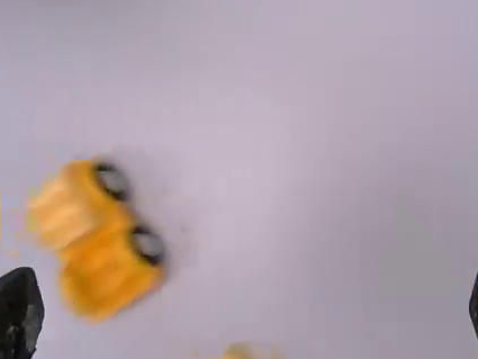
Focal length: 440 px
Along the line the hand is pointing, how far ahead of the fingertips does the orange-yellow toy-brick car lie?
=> 144mm
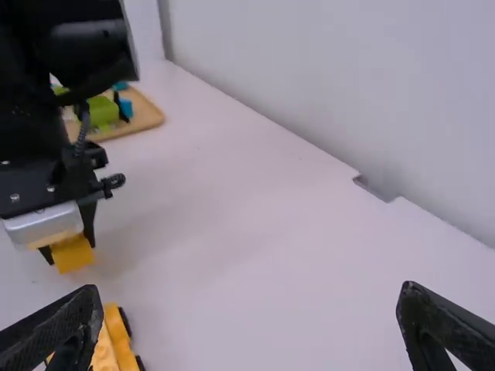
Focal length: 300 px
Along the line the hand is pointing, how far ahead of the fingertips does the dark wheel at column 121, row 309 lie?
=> 118mm
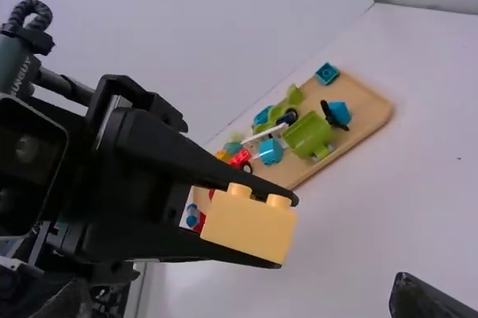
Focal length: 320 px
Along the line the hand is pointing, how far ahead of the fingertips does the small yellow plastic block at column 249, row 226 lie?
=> 29mm
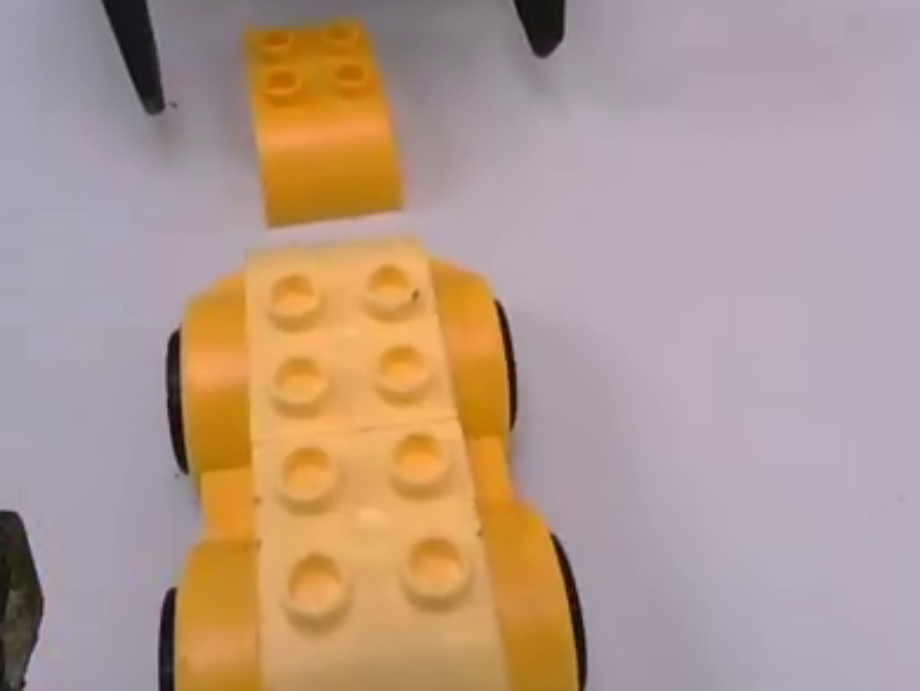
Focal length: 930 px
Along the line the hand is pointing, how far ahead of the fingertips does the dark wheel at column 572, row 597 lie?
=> 32mm
